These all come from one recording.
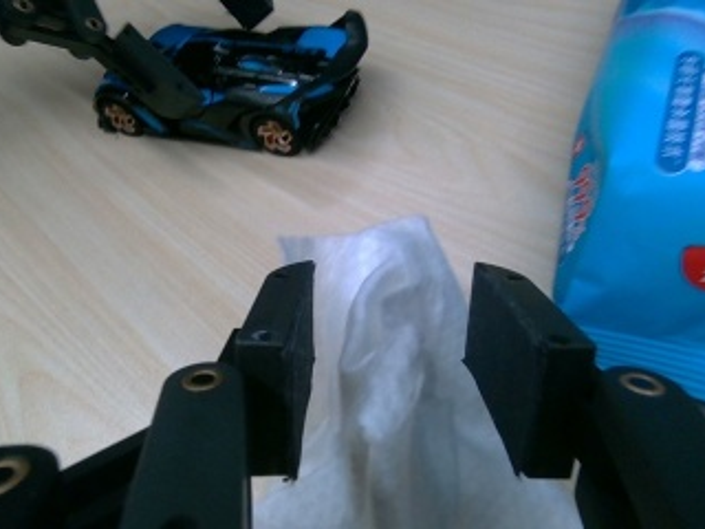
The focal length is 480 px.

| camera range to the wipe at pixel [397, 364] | 139 mm |
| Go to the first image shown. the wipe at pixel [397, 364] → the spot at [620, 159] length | 77 mm |
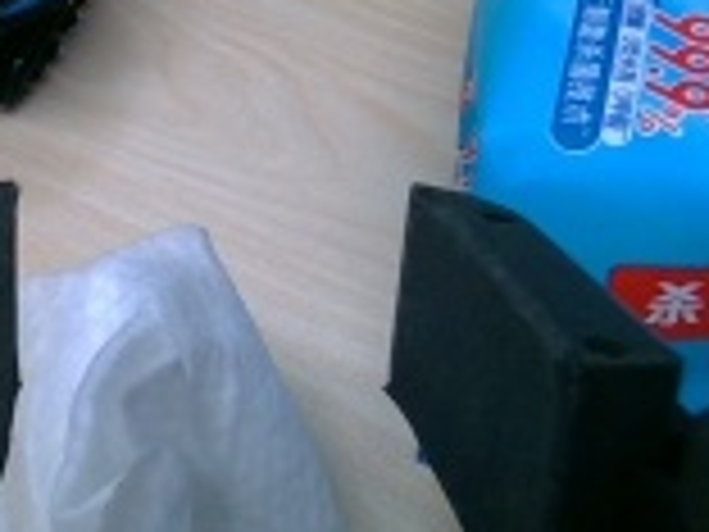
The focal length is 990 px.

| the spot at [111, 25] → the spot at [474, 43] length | 122 mm |
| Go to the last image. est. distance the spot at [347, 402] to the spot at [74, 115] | 100 mm |
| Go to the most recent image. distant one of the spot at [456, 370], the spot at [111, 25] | The spot at [111, 25] |
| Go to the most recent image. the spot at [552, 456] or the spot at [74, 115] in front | The spot at [552, 456] |
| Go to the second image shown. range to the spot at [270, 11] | 254 mm |
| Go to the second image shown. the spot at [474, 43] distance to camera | 166 mm |
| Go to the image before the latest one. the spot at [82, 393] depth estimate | 161 mm |
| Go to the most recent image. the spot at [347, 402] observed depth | 186 mm |
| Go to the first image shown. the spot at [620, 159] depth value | 108 mm |
